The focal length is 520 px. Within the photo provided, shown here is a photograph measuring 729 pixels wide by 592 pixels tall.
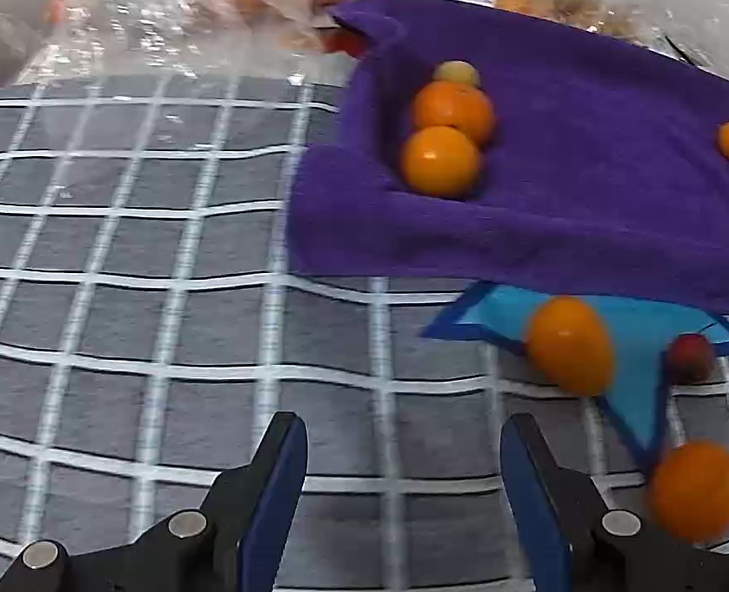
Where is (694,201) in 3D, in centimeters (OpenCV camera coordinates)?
(20.1, -5.8, 26.5)

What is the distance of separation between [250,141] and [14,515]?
0.668 feet

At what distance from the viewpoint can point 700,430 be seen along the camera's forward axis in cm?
18.6

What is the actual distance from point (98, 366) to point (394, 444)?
116mm

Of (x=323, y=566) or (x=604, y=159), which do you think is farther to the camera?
(x=604, y=159)

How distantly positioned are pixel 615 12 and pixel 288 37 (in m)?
0.27

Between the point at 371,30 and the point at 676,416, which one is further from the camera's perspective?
the point at 371,30

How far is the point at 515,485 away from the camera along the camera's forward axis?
0.10 metres

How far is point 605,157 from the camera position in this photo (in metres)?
0.28

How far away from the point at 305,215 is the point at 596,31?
1.010 feet

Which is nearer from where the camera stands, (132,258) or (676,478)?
(676,478)

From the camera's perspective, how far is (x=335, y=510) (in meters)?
0.16

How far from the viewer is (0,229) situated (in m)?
0.21

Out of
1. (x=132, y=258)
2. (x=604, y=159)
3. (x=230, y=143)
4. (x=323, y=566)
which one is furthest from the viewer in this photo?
(x=604, y=159)

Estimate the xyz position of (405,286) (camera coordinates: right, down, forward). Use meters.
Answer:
(0.017, -0.004, 0.214)

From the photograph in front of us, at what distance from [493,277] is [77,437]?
17.8 centimetres

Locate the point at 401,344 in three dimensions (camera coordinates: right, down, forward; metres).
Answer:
(0.014, 0.019, 0.199)

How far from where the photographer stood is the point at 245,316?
0.639 feet

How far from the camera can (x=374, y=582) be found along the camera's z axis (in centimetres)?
14.6

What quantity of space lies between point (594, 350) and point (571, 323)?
0.01 m

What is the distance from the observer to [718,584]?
0.06m

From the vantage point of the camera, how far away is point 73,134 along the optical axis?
246 millimetres

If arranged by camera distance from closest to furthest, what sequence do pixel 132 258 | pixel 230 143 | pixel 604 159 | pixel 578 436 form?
pixel 578 436 → pixel 132 258 → pixel 230 143 → pixel 604 159
